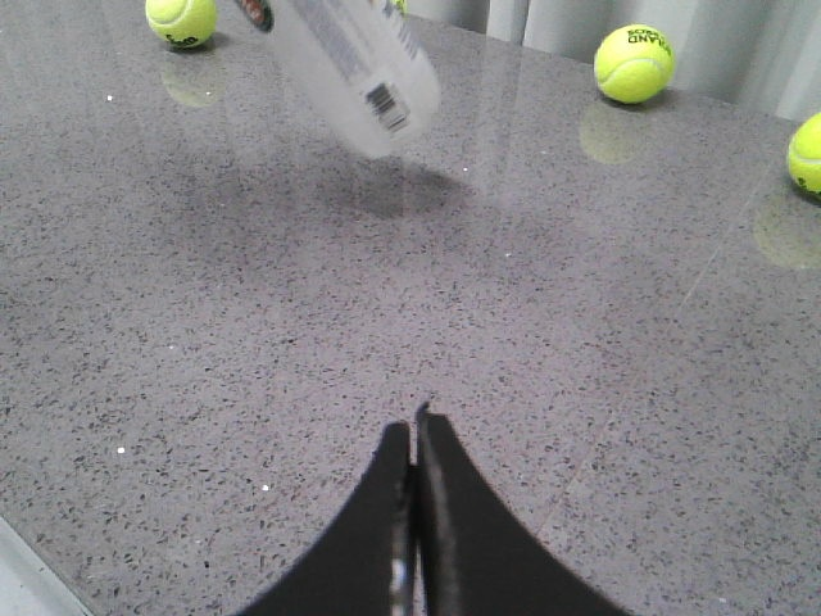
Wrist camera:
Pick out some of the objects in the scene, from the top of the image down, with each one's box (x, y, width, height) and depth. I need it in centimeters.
- yellow tennis ball: [594, 24, 81, 80]; 55.2 cm
- yellow tennis ball: [788, 113, 33, 85]; 46.3 cm

